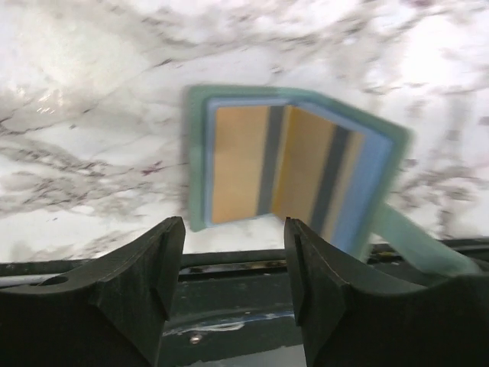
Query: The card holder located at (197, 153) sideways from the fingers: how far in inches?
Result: left 1.1
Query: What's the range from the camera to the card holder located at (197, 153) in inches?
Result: 8.0
